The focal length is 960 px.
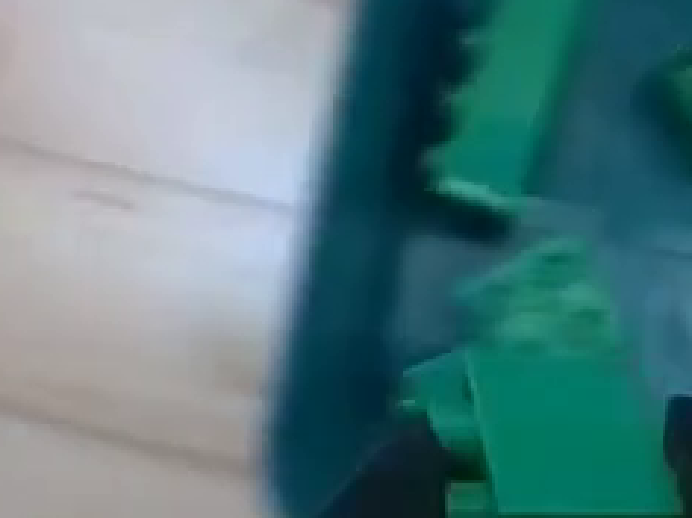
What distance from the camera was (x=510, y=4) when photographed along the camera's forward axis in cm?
23.5

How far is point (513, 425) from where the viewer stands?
3.57 inches

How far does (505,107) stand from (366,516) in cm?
17.0

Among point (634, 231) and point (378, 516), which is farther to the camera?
point (634, 231)

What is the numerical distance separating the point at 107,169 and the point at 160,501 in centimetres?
9.3

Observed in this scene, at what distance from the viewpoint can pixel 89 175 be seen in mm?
274

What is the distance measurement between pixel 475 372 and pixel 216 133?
187mm

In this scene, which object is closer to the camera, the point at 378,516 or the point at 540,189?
the point at 378,516

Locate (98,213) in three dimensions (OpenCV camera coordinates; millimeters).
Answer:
(-68, -12, 272)

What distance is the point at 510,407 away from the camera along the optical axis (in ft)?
0.31

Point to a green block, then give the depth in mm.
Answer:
[566,516], 79 mm

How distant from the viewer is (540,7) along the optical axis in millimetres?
235

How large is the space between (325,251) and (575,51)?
0.11m

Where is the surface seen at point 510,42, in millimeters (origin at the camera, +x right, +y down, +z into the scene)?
(41, -53, 235)

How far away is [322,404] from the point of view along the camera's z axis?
0.20 metres

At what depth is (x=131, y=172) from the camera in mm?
274

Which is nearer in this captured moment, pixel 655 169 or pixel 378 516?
pixel 378 516

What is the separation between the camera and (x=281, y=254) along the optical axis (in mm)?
267
